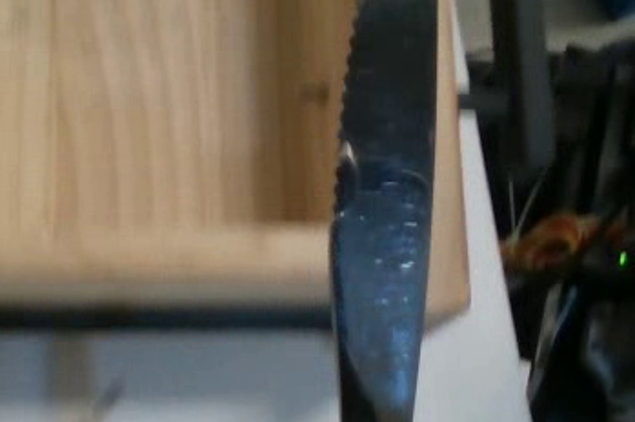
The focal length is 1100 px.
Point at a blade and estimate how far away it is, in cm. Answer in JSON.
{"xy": [381, 224], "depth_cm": 17.0}
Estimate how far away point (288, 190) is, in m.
0.453
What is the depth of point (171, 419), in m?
0.429
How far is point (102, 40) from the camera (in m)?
0.458
